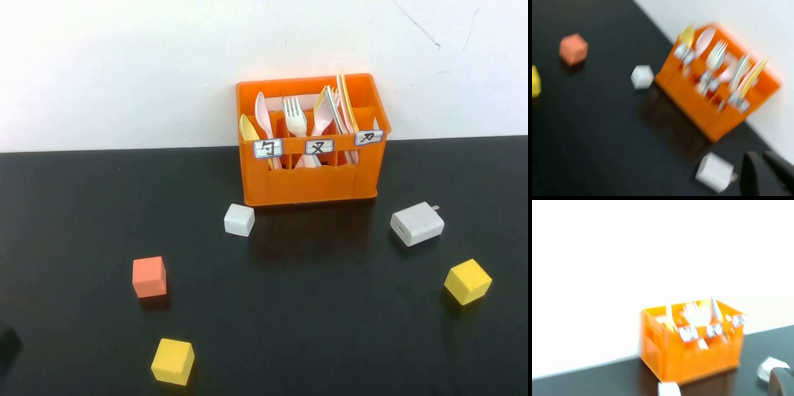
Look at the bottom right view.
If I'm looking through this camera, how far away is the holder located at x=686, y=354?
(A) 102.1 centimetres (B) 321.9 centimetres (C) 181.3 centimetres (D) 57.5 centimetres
D
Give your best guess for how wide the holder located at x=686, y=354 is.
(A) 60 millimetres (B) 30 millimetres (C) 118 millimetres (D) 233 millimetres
D
